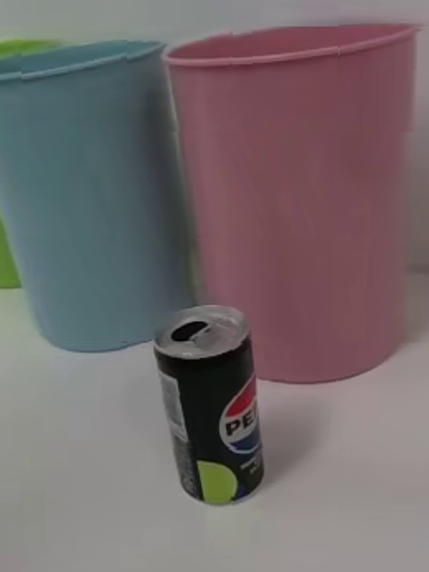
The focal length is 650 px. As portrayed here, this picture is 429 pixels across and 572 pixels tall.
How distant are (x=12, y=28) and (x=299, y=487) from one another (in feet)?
1.95

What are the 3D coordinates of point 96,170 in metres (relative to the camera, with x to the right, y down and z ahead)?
(-0.085, -0.082, 0.474)

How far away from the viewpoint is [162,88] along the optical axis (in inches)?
19.59

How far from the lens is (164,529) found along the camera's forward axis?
13.78 inches

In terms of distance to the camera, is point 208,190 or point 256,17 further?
point 256,17

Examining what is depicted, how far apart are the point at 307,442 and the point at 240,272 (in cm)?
12.0

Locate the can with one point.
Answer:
[208,404]

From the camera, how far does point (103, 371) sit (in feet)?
1.67

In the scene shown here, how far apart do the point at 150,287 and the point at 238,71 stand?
208 millimetres

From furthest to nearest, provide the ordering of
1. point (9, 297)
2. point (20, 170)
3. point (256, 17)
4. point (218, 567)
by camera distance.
point (9, 297)
point (256, 17)
point (20, 170)
point (218, 567)

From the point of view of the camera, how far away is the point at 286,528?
1.123 ft

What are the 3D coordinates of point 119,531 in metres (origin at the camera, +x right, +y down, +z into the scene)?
(-0.053, 0.138, 0.352)

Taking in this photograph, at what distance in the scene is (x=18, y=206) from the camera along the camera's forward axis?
494mm

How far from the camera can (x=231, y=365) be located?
327 mm

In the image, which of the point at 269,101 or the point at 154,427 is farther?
the point at 154,427

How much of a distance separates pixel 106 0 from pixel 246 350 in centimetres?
45.8

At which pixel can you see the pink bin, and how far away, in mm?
(292,198), 403 mm

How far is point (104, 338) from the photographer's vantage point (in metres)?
0.53

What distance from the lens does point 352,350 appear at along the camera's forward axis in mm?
455
